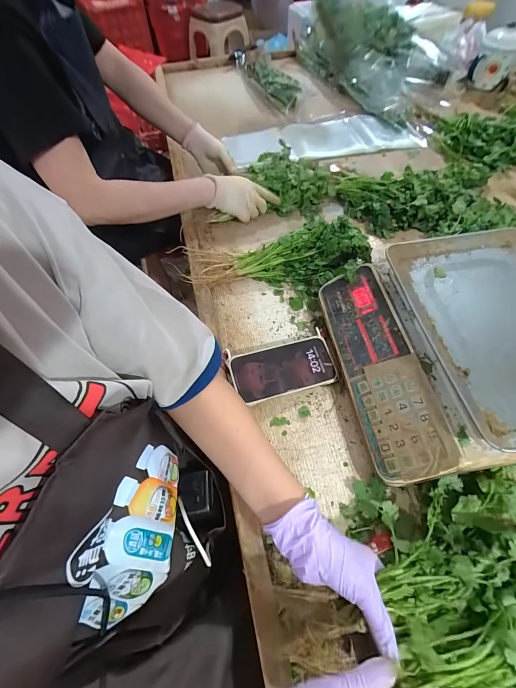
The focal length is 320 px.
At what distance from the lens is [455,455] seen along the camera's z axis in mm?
367

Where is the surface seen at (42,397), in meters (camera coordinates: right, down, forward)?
(-0.123, 0.031, 0.180)

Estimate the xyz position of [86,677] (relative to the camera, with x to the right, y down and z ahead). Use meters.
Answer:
(-0.189, 0.368, 0.348)

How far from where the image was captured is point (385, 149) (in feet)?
2.791

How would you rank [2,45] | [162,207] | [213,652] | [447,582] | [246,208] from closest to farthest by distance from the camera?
[447,582] < [213,652] < [2,45] < [162,207] < [246,208]

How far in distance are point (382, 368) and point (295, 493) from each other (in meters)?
0.226

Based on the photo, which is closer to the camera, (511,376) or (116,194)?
(511,376)

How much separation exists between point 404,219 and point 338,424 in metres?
0.485

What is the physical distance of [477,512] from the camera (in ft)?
1.237

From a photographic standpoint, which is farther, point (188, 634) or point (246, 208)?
point (246, 208)

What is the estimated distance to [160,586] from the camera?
344 millimetres

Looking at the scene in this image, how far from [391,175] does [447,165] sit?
7.60 inches

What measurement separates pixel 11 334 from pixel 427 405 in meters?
0.429

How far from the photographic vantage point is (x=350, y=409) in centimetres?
48.8

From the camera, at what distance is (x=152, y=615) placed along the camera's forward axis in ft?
1.183

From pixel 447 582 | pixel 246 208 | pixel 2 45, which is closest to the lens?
pixel 447 582

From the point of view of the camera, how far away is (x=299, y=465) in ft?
1.477

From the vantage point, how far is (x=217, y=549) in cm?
43.9

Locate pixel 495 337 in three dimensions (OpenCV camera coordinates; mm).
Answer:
(320, -8, 425)

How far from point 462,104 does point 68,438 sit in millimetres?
1379

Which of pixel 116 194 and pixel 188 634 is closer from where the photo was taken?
pixel 188 634

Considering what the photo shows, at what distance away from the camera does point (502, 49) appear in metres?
1.012

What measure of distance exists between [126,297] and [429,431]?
1.233 feet
